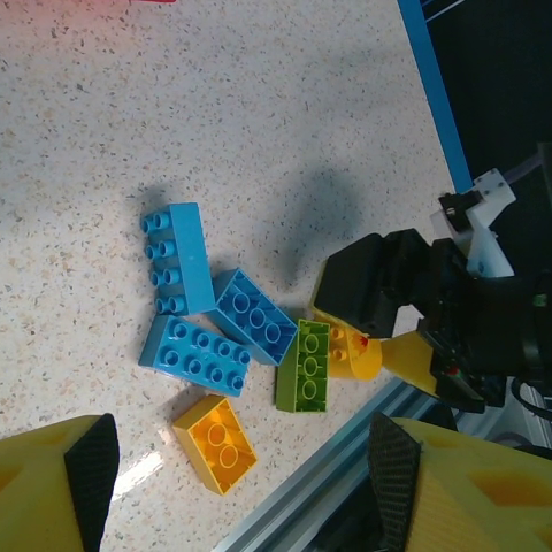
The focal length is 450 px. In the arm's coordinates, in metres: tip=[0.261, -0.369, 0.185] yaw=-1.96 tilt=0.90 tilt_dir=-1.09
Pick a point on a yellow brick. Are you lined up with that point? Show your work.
Yellow brick: at (219, 441)
Where the gripper would land if lowered vertically: (35, 387)
Gap right in the image ≈ 0.102 m
Gap up in the image ≈ -0.034 m
Image right, in the arm's axes = (cos(yaw), sin(yaw)) = (cos(-1.96), sin(-1.96)) = (-0.379, -0.925)
Image up, in the arm's axes = (-sin(yaw), cos(yaw)) = (0.925, -0.379)
Move = gap right · image right + gap up · image up = 0.102 · (-0.379, -0.925) + (-0.034) · (0.925, -0.379) = (-0.070, -0.081) m
Goal = tip + move = (0.261, -0.369) + (-0.070, -0.081) = (0.191, -0.450) m
Length of the move = √((-0.070)² + (-0.081)²) = 0.107 m
Lined up (within 0.02 m)? 0.107 ≥ 0.02, so no
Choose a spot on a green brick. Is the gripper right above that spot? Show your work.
Green brick: at (309, 365)
Where the gripper would land if lowered vertically: (35, 387)
Gap right in the image ≈ 0.179 m
Gap up in the image ≈ 0.010 m
Image right, in the arm's axes = (cos(yaw), sin(yaw)) = (cos(-1.96), sin(-1.96)) = (-0.379, -0.925)
Image up, in the arm's axes = (-sin(yaw), cos(yaw)) = (0.925, -0.379)
Move = gap right · image right + gap up · image up = 0.179 · (-0.379, -0.925) + 0.010 · (0.925, -0.379) = (-0.059, -0.169) m
Goal = tip + move = (0.261, -0.369) + (-0.059, -0.169) = (0.202, -0.538) m
Length of the move = √((-0.059)² + (-0.169)²) = 0.179 m
Lined up (within 0.02 m)? 0.179 ≥ 0.02, so no
